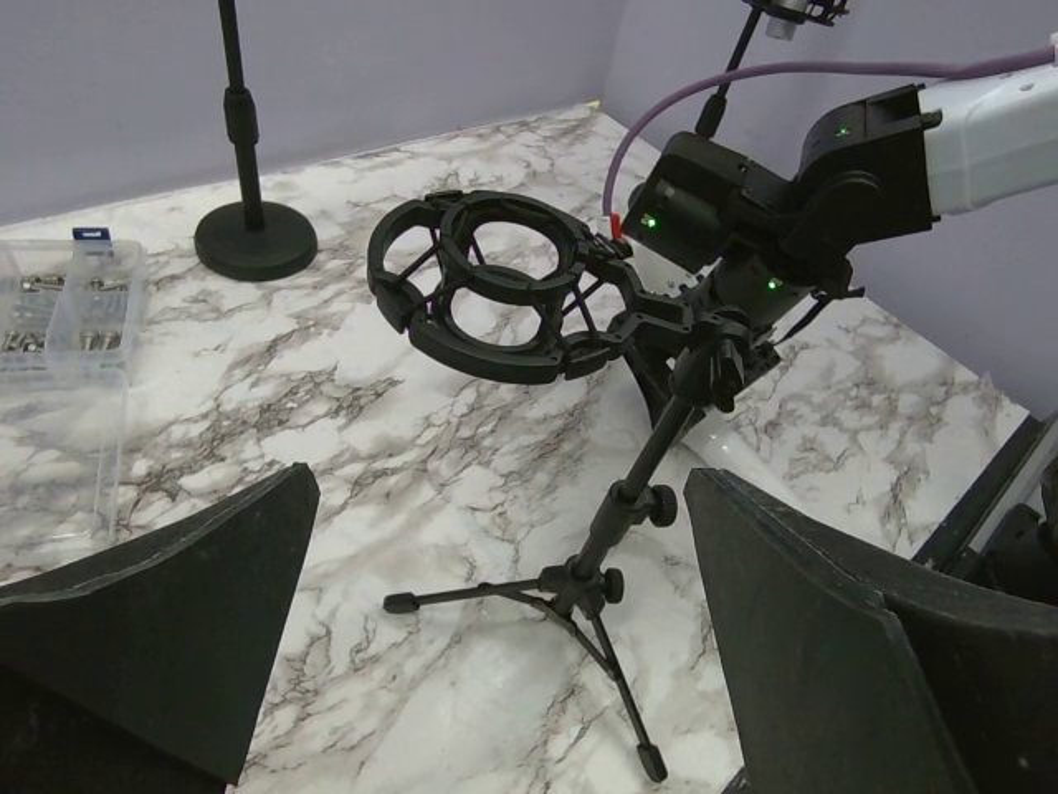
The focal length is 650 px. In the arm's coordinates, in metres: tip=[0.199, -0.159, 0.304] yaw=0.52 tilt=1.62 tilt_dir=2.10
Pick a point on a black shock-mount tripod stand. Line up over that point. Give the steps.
Black shock-mount tripod stand: pixel (711, 338)
Spot straight below the gripper: (420, 784)
Error right in the picture ≈ 0.077 m
Error up in the picture ≈ 0.091 m
Picture right, in the arm's axes = (cos(yaw), sin(yaw)) = (cos(0.52), sin(0.52)) = (0.868, 0.497)
Picture up, in the arm's axes = (-sin(yaw), cos(yaw)) = (-0.497, 0.868)
Move = error right · picture right + error up · picture up = 0.077 · (0.868, 0.497) + 0.091 · (-0.497, 0.868) = (0.022, 0.117) m
New position = tip + move = (0.199, -0.159) + (0.022, 0.117) = (0.221, -0.042) m
Length of the move = √(0.022² + 0.117²) = 0.119 m
Lined up already (within 0.02 m)? 0.119 ≥ 0.02, so no
